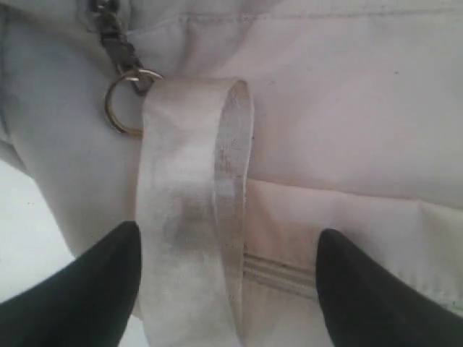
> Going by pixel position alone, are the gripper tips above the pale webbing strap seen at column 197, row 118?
No.
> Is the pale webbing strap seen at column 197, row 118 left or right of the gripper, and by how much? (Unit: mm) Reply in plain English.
The lateral move that lines the hand up with the pale webbing strap seen at column 197, row 118 is 10 mm left.
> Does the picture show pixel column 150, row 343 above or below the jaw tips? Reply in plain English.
In the picture, pixel column 150, row 343 is below the jaw tips.
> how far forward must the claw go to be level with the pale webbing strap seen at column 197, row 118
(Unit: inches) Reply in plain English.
Moving straight along its axis, the tool tip reaches the level of the pale webbing strap seen at column 197, row 118 after 0.5 in.
